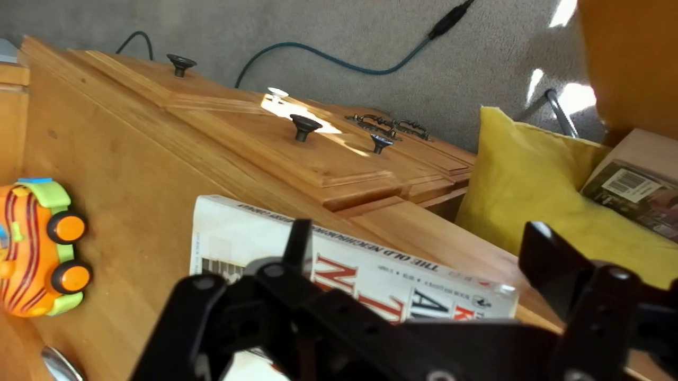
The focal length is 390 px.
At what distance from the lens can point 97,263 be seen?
1.126 ft

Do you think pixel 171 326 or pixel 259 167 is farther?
pixel 259 167

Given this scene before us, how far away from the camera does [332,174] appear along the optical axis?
11.34 inches

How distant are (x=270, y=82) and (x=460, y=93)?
0.607m

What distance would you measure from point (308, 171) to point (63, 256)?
241 millimetres

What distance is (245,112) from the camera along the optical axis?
0.402 m

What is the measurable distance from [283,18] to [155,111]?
0.998m

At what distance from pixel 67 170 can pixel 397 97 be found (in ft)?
2.543

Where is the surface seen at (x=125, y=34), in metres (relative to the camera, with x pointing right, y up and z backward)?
(-0.924, 0.673, -1.663)

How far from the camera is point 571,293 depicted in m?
0.126

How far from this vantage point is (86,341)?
0.369 m

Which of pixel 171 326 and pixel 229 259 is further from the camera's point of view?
pixel 229 259

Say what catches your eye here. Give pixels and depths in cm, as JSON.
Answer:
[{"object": "book", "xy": [359, 264], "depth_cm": 17.2}, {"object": "orange toy car", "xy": [32, 249], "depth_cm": 32.1}, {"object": "yellow cushion", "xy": [534, 185], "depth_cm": 38.6}]

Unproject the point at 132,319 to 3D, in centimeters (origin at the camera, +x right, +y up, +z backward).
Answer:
(-17.3, -10.5, -32.0)

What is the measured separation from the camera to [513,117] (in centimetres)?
83.8

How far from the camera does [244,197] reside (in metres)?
0.237

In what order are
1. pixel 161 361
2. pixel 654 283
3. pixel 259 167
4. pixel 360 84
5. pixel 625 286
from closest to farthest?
pixel 161 361, pixel 625 286, pixel 259 167, pixel 654 283, pixel 360 84

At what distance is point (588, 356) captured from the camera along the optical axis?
7.4 cm
